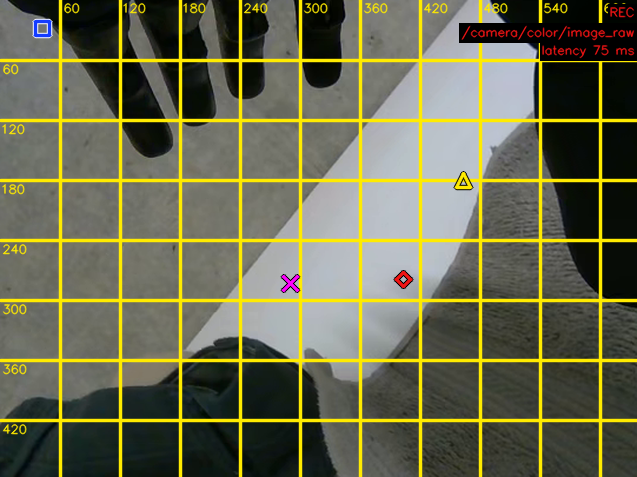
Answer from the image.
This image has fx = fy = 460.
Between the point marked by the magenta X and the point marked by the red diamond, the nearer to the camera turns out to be the point marked by the red diamond.
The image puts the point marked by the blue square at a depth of 0.560 m.
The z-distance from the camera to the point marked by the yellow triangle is 0.351 m.
